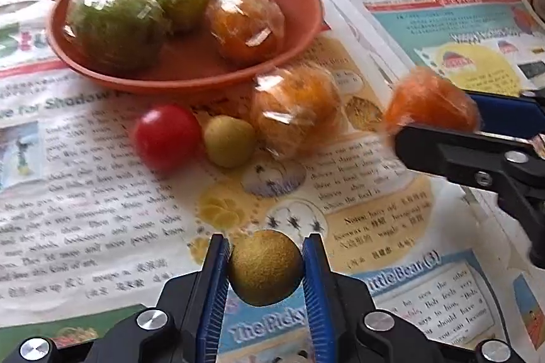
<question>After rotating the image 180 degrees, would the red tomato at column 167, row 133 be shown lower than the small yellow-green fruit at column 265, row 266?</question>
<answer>yes</answer>
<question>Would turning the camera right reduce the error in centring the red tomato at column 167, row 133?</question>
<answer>no</answer>
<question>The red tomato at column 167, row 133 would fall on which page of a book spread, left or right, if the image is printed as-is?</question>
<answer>left</answer>
